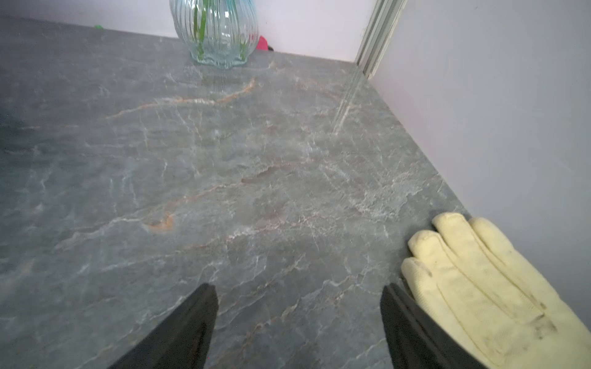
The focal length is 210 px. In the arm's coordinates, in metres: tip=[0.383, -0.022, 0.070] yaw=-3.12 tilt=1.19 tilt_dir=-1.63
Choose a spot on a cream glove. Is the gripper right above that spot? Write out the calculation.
Cream glove: pixel (473, 287)
Going straight down, the gripper lands at: (277, 323)
Offset right in the picture ≈ 0.162 m
Offset up in the picture ≈ 0.029 m
Picture right, in the arm's axes = (cos(yaw), sin(yaw)) = (cos(-3.12), sin(-3.12)) = (-1.000, -0.022)
Picture up, in the arm's axes = (-sin(yaw), cos(yaw)) = (0.022, -1.000)
Move = offset right · picture right + offset up · picture up = 0.162 · (-1.000, -0.022) + 0.029 · (0.022, -1.000) = (-0.161, -0.033) m
New position = tip + move = (0.383, -0.022) + (-0.161, -0.033) = (0.222, -0.055) m
Length of the move = √((-0.161)² + (-0.033)²) = 0.164 m
Lined up (within 0.02 m)? 0.164 ≥ 0.02, so no
